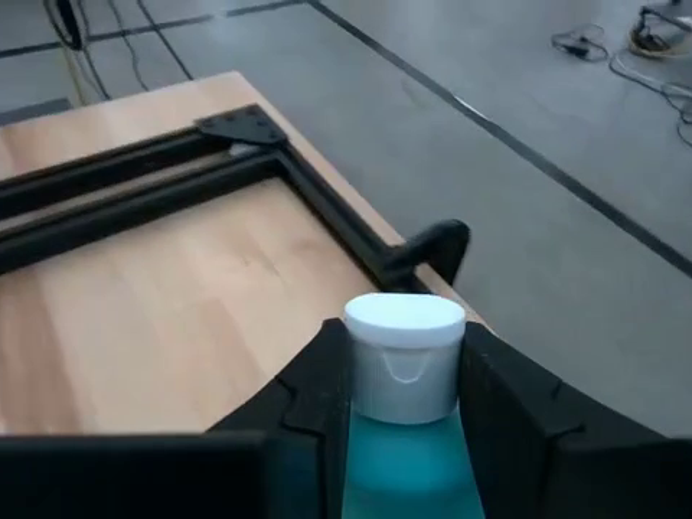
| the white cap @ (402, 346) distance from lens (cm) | 9.1 |
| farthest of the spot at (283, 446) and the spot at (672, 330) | spot at (672, 330) |
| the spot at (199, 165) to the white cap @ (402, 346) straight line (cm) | 35.6 |
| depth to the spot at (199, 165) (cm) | 40.6 |
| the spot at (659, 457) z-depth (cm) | 4.1 |
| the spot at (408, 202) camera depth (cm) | 168.0 |
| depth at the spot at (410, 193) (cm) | 171.7 |
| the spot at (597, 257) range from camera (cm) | 153.2 |
